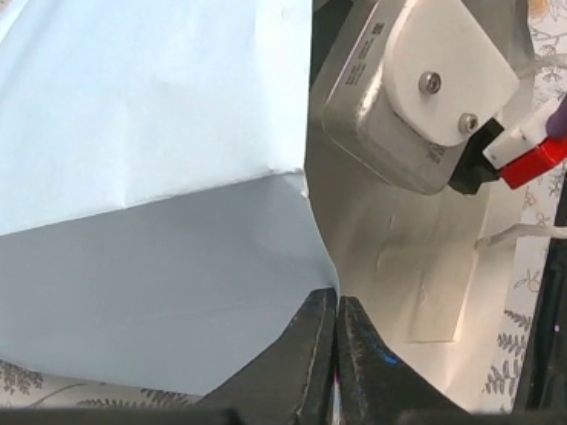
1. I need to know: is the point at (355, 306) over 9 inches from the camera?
No.
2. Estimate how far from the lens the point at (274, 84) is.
12.2 centimeters.
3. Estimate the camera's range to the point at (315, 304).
13.0 centimeters.
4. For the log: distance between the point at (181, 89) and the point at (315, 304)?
5.8 centimeters.
